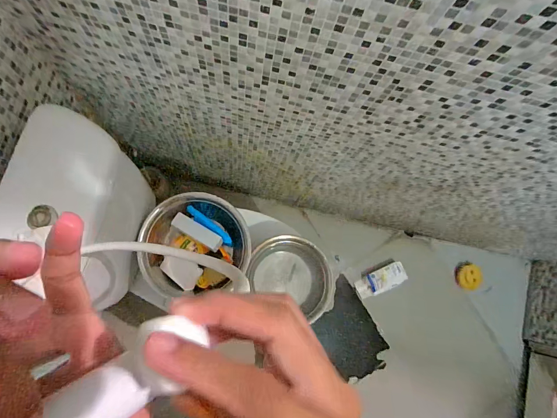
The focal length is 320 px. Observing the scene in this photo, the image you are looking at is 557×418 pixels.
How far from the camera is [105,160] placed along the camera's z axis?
58.0 centimetres

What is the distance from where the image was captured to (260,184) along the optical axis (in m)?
1.18

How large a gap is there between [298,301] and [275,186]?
0.46m

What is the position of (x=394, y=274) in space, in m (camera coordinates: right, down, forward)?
(0.467, 0.272, 1.352)

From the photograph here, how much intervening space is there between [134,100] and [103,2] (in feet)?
0.97

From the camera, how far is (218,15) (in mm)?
460

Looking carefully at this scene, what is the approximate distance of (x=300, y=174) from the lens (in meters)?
1.02

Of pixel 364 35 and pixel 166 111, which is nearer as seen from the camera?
pixel 364 35

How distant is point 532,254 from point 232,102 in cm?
123.8

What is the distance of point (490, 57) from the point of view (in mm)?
449

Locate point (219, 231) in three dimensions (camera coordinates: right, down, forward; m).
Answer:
(-0.157, 0.061, 0.827)

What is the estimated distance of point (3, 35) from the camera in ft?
1.83

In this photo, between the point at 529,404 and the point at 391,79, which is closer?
the point at 391,79

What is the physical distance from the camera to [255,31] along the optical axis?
1.570ft

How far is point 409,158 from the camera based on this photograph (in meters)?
0.77

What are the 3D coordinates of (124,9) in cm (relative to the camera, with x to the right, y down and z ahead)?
(-22.9, -29.2, 48.3)

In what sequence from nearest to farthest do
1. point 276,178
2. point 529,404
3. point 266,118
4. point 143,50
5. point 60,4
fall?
point 60,4
point 143,50
point 266,118
point 276,178
point 529,404

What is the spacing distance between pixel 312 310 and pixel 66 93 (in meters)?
0.81

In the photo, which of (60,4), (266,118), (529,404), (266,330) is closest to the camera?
(266,330)

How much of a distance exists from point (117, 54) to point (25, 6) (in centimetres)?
14.4

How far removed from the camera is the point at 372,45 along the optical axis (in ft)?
1.53

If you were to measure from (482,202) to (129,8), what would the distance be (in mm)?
958
